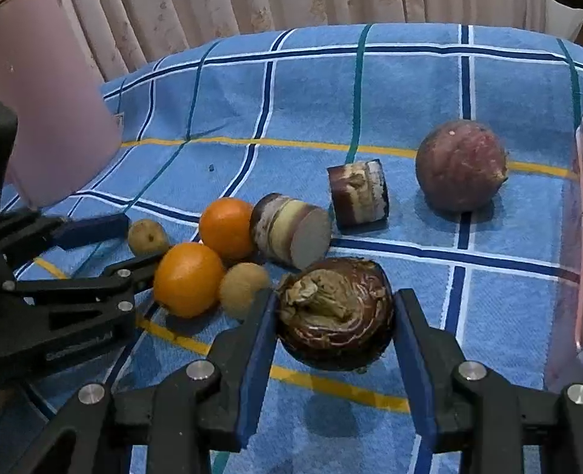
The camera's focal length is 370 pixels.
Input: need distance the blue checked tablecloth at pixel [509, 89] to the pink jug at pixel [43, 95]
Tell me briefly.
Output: Roughly 385 millimeters.
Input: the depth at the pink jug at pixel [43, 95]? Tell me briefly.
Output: 273 millimeters.
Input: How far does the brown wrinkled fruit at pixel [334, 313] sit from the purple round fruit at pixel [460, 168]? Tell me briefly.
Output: Estimated: 107 millimeters.
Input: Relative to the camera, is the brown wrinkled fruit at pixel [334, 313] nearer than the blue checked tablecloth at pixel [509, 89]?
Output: Yes
